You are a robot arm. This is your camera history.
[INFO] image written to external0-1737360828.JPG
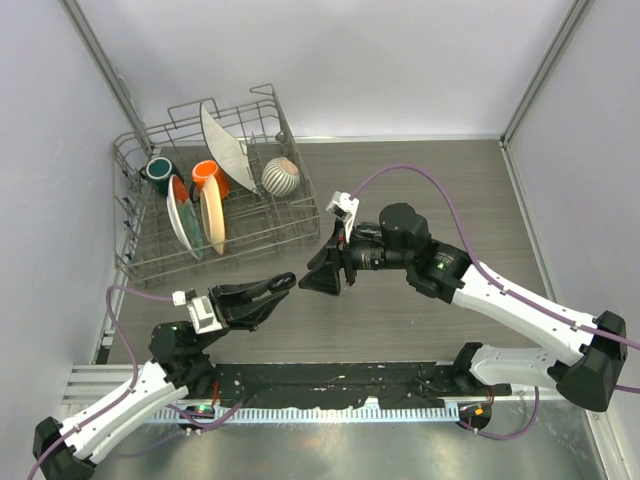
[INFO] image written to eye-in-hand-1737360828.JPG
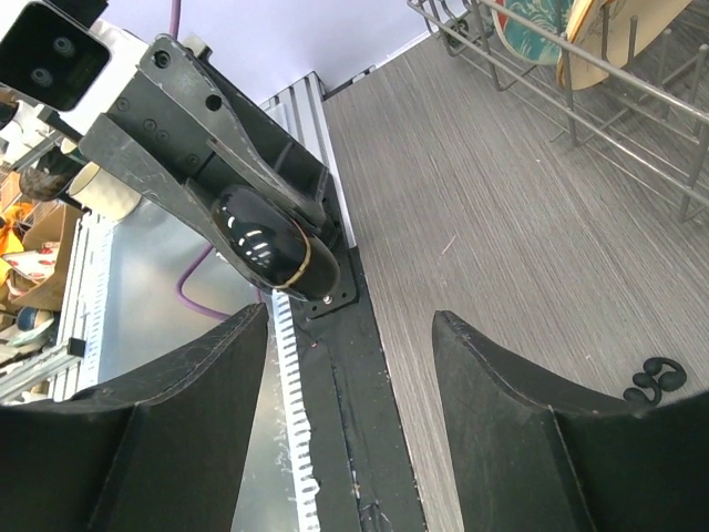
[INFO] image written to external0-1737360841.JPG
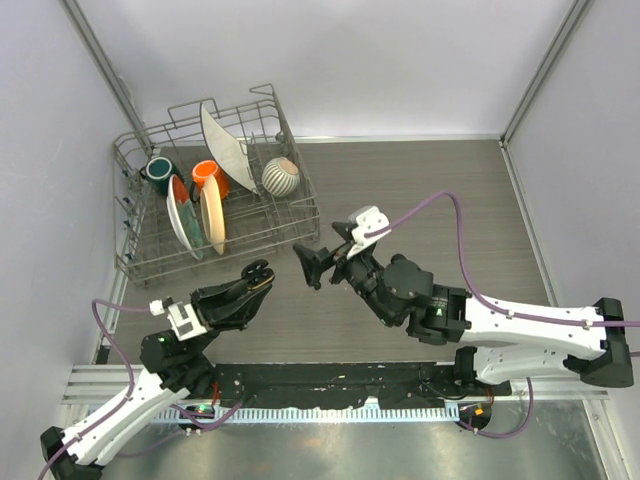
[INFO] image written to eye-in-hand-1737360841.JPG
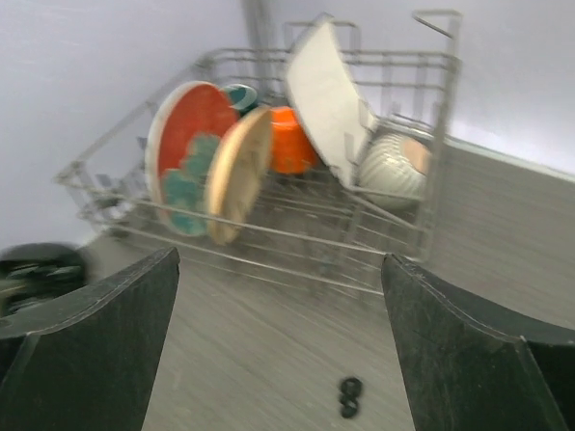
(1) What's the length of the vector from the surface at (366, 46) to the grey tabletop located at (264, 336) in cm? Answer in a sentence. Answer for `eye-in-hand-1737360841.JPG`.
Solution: The surface at (366, 46) and the grey tabletop located at (264, 336) are 56.6 cm apart.
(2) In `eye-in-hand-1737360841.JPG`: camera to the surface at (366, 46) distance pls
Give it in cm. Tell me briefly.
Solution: The depth at the surface at (366, 46) is 72.6 cm.
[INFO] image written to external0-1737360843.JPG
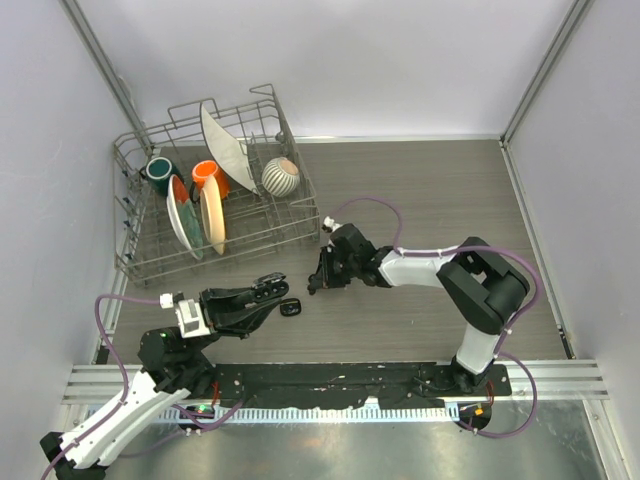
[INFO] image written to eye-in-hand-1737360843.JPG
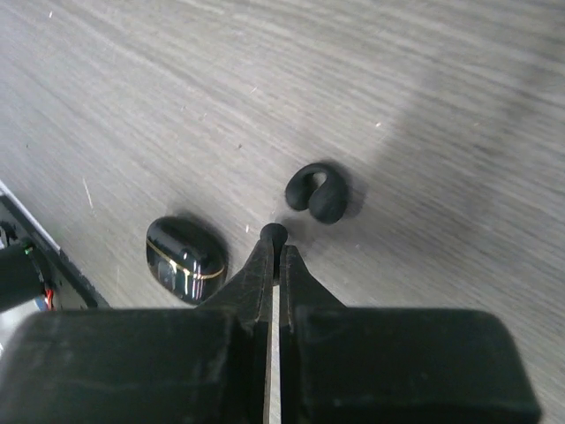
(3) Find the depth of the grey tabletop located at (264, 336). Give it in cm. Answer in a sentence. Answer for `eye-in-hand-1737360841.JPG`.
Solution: The distance from the camera to the grey tabletop located at (264, 336) is 49.3 cm.
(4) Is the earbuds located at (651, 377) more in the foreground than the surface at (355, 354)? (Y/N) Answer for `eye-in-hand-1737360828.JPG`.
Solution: Y
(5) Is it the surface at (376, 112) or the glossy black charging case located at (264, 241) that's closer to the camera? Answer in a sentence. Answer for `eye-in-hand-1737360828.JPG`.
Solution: When the surface at (376, 112) and the glossy black charging case located at (264, 241) are compared by distance to the camera, the closer is the glossy black charging case located at (264, 241).
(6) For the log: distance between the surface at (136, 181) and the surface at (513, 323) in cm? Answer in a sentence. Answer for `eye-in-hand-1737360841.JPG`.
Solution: The real-world distance between the surface at (136, 181) and the surface at (513, 323) is approximately 74.9 cm.
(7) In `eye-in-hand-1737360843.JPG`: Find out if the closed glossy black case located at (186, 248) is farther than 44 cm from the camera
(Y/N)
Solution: N
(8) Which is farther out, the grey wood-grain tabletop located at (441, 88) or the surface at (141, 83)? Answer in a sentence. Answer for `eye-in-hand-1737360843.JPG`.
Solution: Out of the grey wood-grain tabletop located at (441, 88) and the surface at (141, 83), the one further from the camera is the surface at (141, 83).
